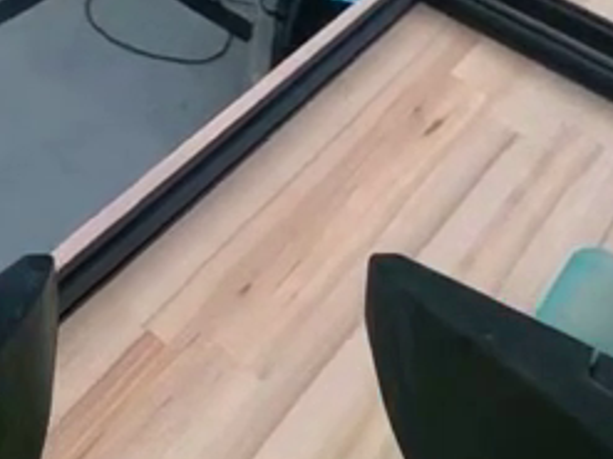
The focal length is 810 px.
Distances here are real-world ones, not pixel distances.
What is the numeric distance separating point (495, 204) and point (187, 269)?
0.757ft

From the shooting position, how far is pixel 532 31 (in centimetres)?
71.9

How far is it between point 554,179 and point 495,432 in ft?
1.89

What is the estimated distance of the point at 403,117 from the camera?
640mm

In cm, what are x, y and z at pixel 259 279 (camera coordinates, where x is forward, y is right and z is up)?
(52.0, -3.1, -3.1)

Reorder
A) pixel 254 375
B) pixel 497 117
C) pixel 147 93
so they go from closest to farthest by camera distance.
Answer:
pixel 254 375 < pixel 497 117 < pixel 147 93

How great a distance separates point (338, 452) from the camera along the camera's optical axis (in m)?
0.46

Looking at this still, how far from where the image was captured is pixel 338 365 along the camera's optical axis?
0.50 meters

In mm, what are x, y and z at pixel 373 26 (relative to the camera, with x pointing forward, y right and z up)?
(694, 55, 173)

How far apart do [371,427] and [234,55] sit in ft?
5.13

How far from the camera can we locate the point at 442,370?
0.09 meters

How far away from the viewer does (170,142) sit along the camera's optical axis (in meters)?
1.71

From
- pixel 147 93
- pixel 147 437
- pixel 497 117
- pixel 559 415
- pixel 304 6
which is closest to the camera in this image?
pixel 559 415

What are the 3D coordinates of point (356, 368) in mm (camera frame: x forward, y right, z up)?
(499, 27, -81)

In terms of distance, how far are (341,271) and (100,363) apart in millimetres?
168

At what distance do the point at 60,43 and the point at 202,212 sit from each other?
1450mm

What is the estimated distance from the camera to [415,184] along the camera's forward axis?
60.0 centimetres

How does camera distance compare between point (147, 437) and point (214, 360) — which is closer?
point (147, 437)

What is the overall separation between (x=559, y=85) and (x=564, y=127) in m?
0.05

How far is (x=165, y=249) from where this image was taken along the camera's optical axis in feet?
1.69

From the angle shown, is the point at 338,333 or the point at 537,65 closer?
the point at 338,333

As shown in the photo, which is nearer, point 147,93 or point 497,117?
point 497,117

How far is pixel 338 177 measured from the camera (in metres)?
0.59
